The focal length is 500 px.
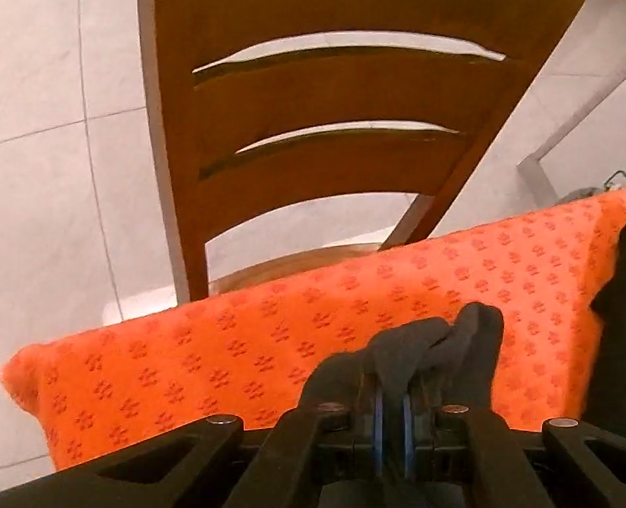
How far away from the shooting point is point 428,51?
48.0 cm

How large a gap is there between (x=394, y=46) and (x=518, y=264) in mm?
258

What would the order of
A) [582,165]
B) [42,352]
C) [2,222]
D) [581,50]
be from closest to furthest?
1. [42,352]
2. [2,222]
3. [582,165]
4. [581,50]

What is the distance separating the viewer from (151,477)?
0.080m

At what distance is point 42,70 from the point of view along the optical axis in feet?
4.060

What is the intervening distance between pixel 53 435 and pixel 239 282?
0.446 meters

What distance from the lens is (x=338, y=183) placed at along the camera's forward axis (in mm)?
601

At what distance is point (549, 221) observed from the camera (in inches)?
16.24

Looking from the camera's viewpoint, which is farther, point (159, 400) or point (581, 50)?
point (581, 50)

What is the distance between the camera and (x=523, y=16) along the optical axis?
432 millimetres

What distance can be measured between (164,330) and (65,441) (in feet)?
0.303

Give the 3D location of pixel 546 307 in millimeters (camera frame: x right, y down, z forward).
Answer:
(187, 43, 371)

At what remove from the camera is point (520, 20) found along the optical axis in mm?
435

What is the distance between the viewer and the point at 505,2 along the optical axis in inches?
16.55

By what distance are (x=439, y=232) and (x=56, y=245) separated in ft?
3.274

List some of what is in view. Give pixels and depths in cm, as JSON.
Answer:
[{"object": "orange mat", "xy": [239, 354], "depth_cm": 29.9}, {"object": "wooden chair", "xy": [332, 95], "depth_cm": 47.6}]

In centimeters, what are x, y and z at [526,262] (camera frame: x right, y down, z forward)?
(17.4, 0.7, 38.5)

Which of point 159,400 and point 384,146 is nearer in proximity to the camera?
point 159,400
